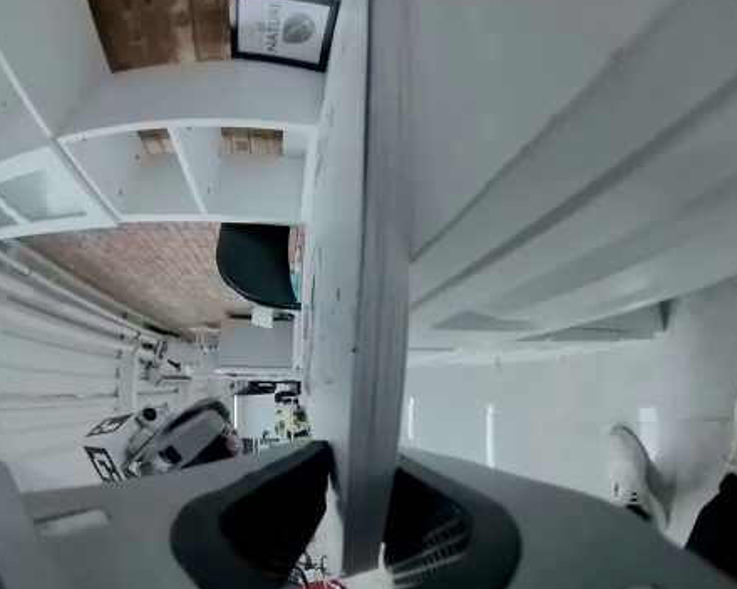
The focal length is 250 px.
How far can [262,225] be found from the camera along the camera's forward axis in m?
0.66

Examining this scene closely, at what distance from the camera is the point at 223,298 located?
197.8 cm

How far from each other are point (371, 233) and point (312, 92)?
49.2 centimetres

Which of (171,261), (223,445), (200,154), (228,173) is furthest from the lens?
(171,261)

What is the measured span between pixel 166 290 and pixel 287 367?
1291 millimetres

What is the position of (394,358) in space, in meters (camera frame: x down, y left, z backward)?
(0.021, -0.009, -0.080)

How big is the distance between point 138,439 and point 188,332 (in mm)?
3707

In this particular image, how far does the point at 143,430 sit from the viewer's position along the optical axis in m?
0.20

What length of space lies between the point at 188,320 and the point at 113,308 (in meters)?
0.86

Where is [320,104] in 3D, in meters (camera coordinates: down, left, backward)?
(-0.340, 0.078, -0.398)

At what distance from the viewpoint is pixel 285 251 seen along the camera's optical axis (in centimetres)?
67.1

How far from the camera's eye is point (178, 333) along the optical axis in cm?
319.9

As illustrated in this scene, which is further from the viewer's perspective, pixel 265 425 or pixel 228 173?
pixel 265 425

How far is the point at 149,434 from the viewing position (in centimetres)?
20.3

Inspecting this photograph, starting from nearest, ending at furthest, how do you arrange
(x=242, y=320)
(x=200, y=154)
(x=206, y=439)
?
(x=206, y=439)
(x=200, y=154)
(x=242, y=320)

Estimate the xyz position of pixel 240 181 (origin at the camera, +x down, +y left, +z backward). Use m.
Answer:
(-0.304, 0.329, -0.598)

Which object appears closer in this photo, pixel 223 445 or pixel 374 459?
pixel 374 459

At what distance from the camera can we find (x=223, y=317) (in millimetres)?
2506

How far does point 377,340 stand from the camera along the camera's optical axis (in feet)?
0.26

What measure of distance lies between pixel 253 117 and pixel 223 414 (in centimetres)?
42.5

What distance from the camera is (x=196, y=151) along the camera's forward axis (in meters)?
0.42

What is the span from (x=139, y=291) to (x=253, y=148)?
1.93 m

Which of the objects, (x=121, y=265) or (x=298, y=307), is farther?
(x=121, y=265)
